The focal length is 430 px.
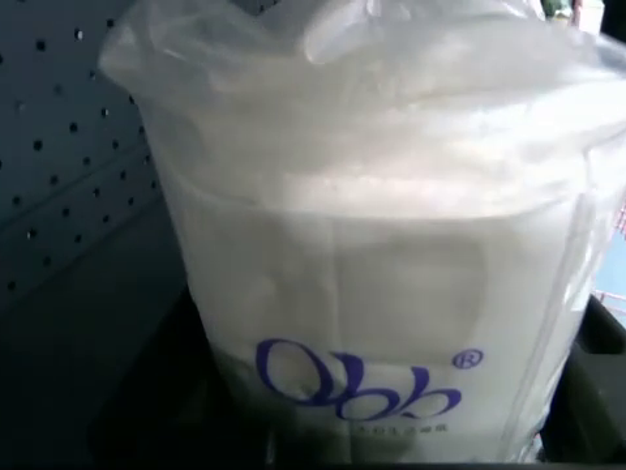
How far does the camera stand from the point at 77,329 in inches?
10.95

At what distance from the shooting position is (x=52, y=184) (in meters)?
0.292

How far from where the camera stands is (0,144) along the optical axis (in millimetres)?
258

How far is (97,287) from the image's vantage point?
303mm

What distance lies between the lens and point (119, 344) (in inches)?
10.67

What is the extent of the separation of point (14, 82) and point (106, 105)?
0.188 feet

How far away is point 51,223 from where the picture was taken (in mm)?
297

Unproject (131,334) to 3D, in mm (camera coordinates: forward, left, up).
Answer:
(276, 114, -63)

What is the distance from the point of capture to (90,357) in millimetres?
264

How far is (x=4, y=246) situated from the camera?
10.81 inches

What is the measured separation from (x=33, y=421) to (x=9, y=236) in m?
0.112

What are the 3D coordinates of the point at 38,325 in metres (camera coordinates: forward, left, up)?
(0.280, 0.172, -0.057)

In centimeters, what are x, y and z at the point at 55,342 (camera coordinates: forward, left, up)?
(27.2, 15.7, -6.6)

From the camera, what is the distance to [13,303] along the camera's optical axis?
288mm

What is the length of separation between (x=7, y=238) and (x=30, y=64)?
105 mm

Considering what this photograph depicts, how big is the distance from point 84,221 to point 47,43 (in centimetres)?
11.6

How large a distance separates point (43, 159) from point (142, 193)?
0.276 feet
